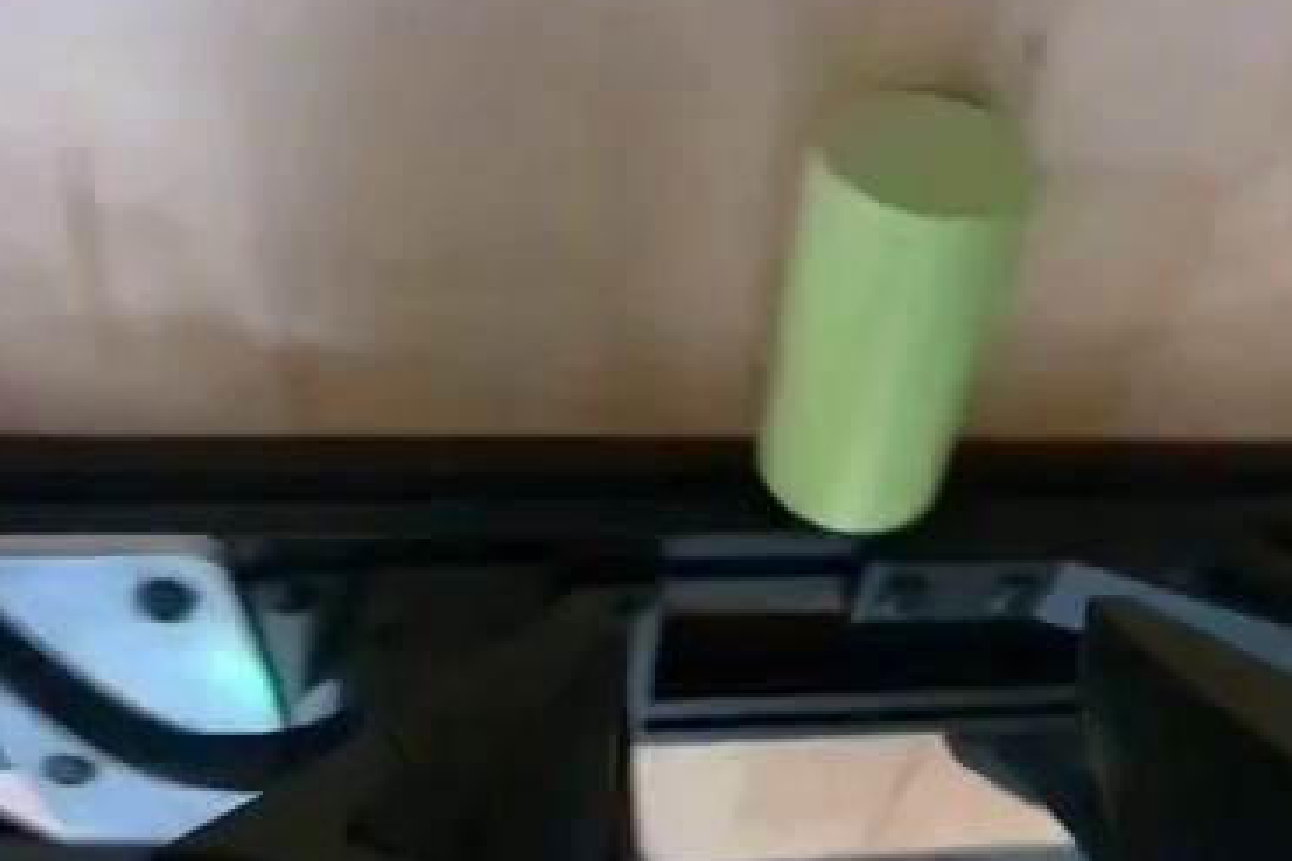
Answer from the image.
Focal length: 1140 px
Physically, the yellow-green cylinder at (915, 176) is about 66 millimeters in length.
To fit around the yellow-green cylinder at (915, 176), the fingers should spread 30 millimeters.
